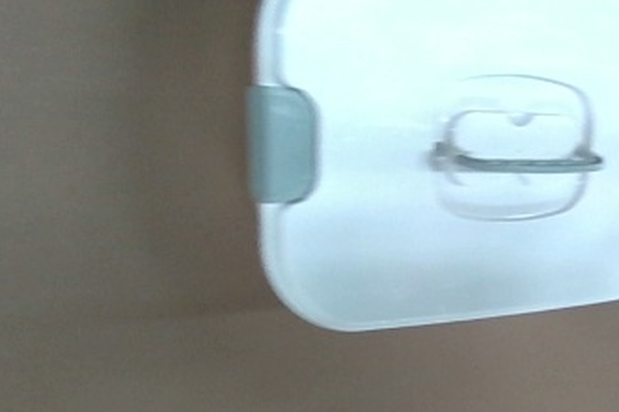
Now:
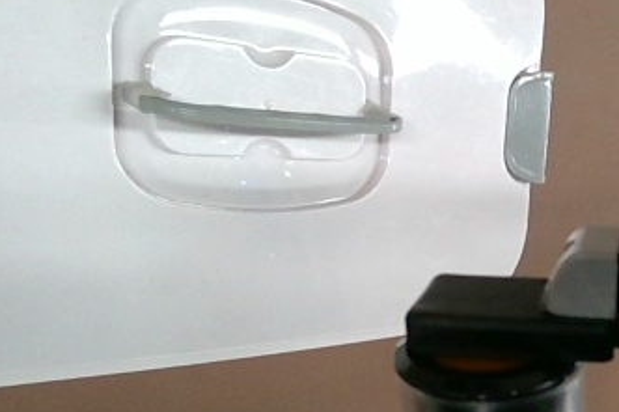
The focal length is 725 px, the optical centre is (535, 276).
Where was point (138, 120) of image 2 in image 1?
[444, 166]
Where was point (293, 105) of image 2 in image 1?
[532, 149]
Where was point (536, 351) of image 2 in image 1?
out of view
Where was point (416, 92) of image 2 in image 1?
[609, 135]
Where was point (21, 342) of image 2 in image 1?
[377, 304]
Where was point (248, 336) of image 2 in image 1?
[496, 303]
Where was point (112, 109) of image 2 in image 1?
[431, 160]
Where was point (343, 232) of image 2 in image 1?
[557, 233]
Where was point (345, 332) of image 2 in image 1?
[554, 302]
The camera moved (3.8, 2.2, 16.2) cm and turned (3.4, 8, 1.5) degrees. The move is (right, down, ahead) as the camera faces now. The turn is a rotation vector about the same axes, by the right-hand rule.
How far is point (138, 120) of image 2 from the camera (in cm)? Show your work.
Match in image 1: (444, 166)
Lens distortion: small
Without the rotation = (444, 166) rotated by (-3.4, -8, -1.5) degrees = (337, 211)
Disparity in x = 337 - 138 = 199 px
Pixels from centre = 337 - 535 = -198 px
Depth = (focal length × move right - pixels from centre × move ahead) / disparity = (725 × 3.8 - (-198) × 16.2) / 199 = (2755 - (-3207.6)) / 199 = 5962.6 / 199 = 30.0 cm
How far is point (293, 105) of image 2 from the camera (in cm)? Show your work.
Match in image 1: (532, 149)
Lens distortion: small
Without the rotation = (532, 149) rotated by (-3.4, -8, -1.5) degrees = (428, 193)
Disparity in x = 428 - 293 = 135 px
Pixels from centre = 428 - 535 = -107 px
Depth = (focal length × move right - pixels from centre × move ahead) / disparity = (725 × 3.8 - (-107) × 16.2) / 135 = (2755 - (-1733.4)) / 135 = 4488.4 / 135 = 33.2 cm
